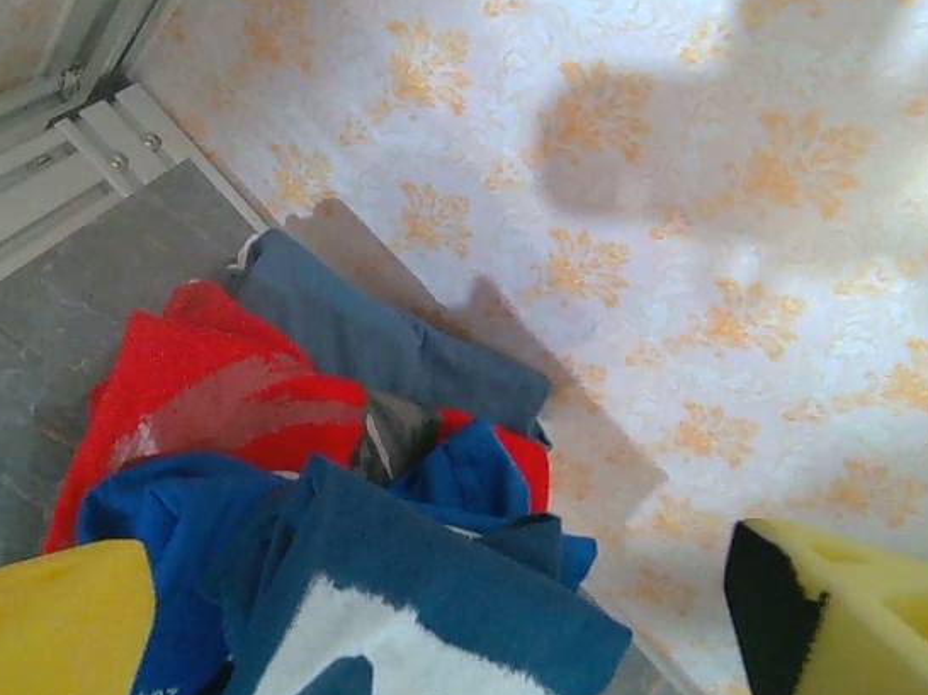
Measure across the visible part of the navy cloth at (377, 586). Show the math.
Physical size ≈ 14.7 cm
Opposite edges: (203, 587), (560, 585)
Size in the image = √((560 − 203)² + (587 − 585)²) = 357 px
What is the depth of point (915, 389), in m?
0.348
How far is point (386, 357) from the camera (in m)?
0.383
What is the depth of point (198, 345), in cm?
29.0
